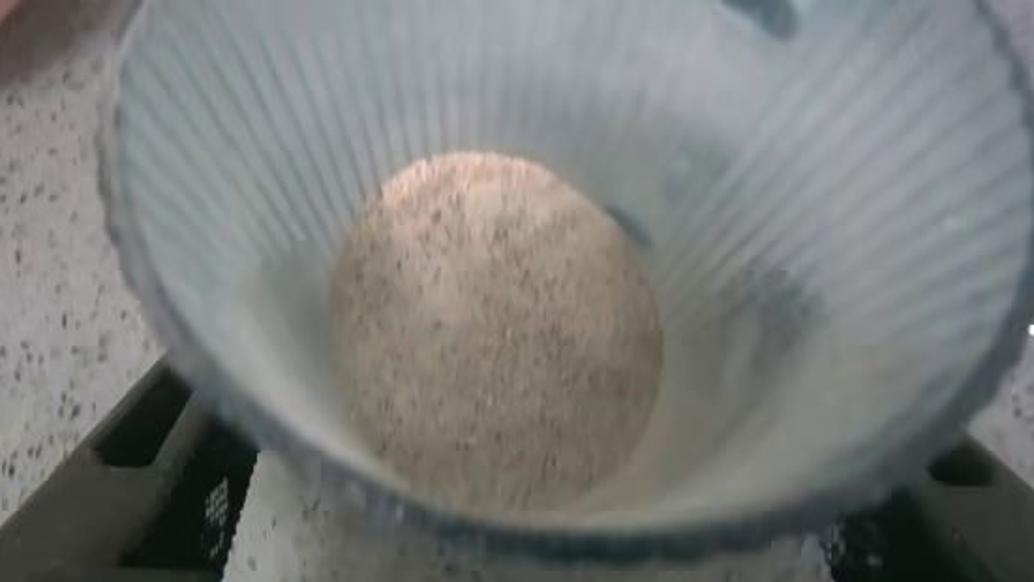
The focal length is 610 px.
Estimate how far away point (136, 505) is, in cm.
7.0
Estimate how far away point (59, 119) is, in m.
0.182
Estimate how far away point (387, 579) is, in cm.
13.6
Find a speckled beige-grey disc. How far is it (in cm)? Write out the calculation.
Location: (498, 336)
Edges: (334, 333), (659, 333)
Span in the image = 659 - 334 = 325 px
Physical span ≈ 8.3 cm
Distance from the camera = focal length × physical span / span in the image = 610 × 8.3 / 325 = 15.6 cm
